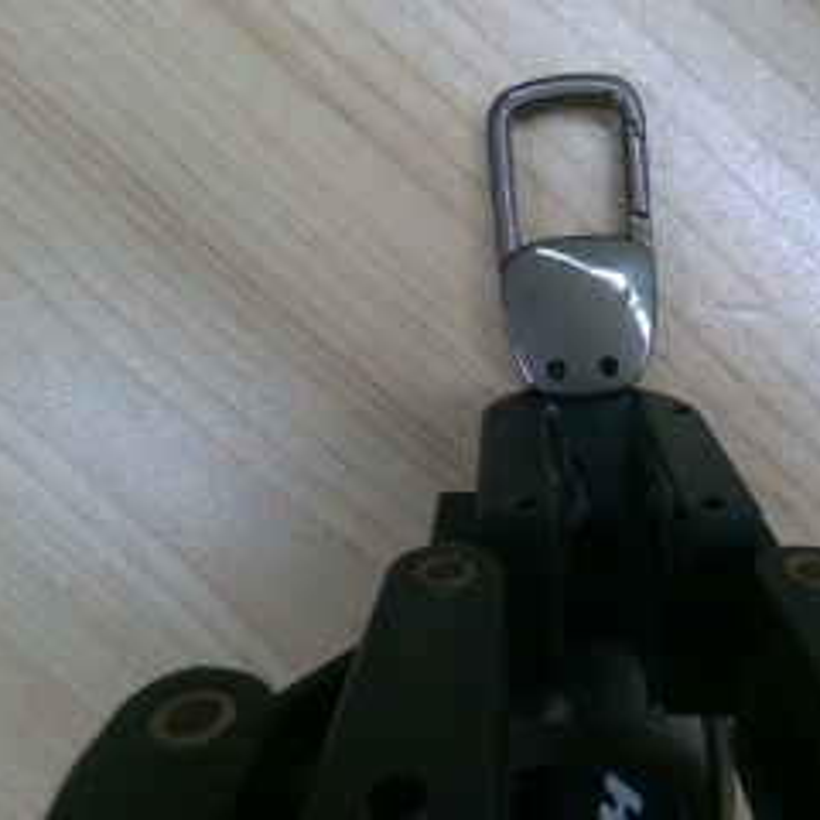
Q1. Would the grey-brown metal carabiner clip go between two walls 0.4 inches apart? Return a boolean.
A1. False

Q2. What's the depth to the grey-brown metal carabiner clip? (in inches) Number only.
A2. 3.2

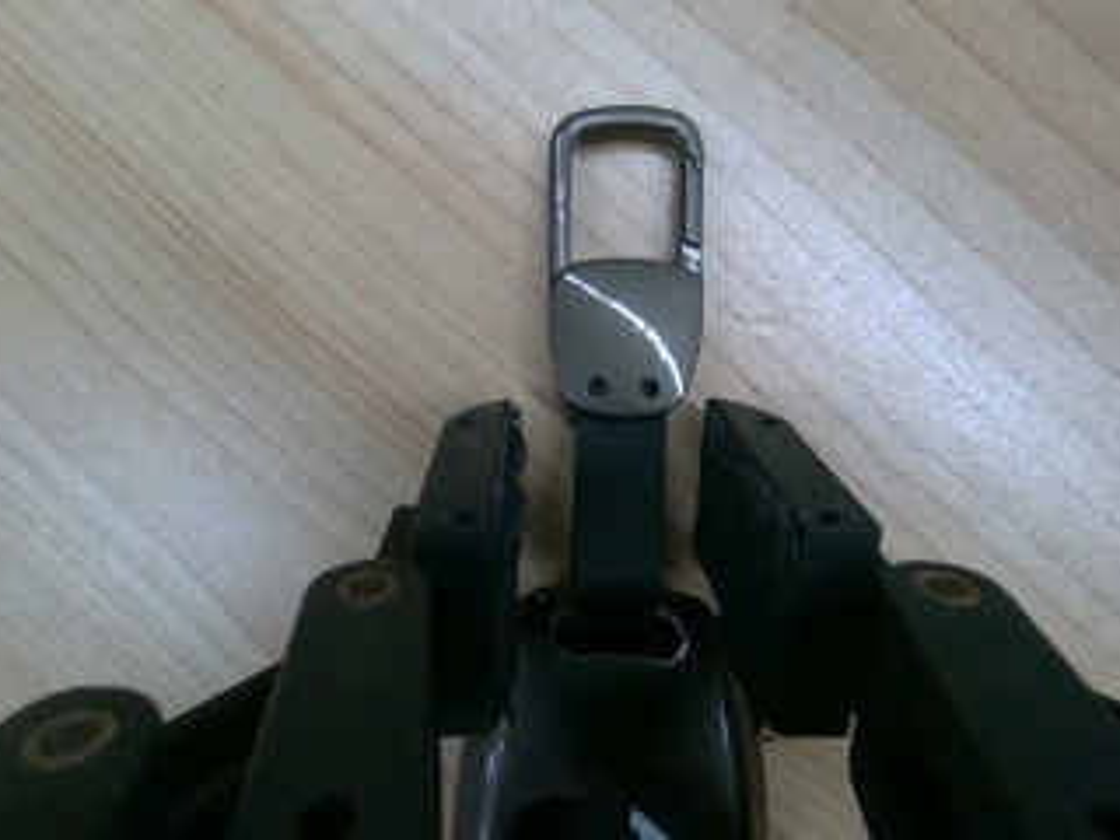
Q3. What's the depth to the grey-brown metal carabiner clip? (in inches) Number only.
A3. 4.0

